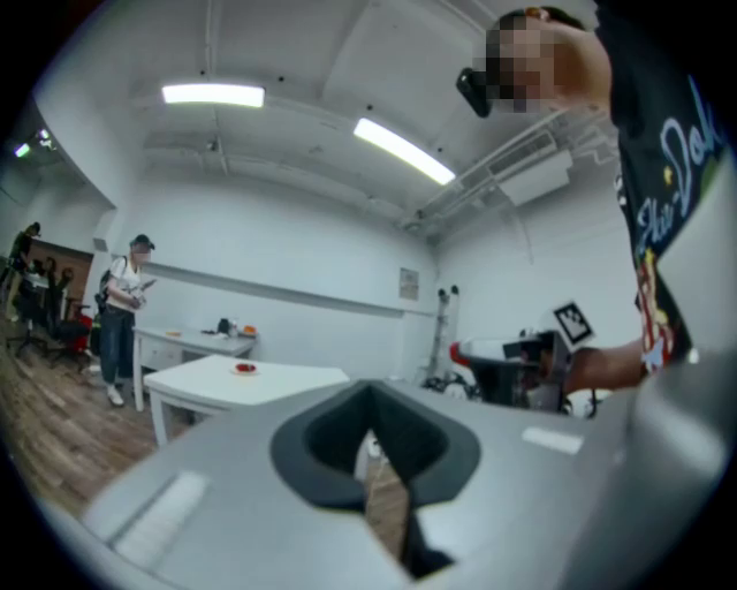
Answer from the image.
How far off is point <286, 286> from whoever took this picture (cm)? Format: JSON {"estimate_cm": 215.3}
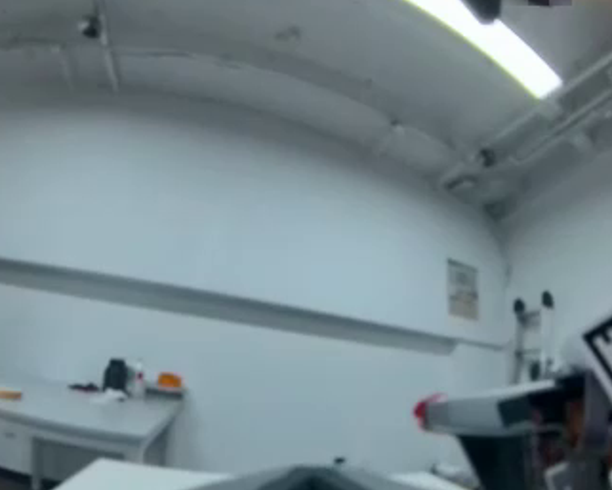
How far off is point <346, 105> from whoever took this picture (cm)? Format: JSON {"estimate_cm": 236.8}
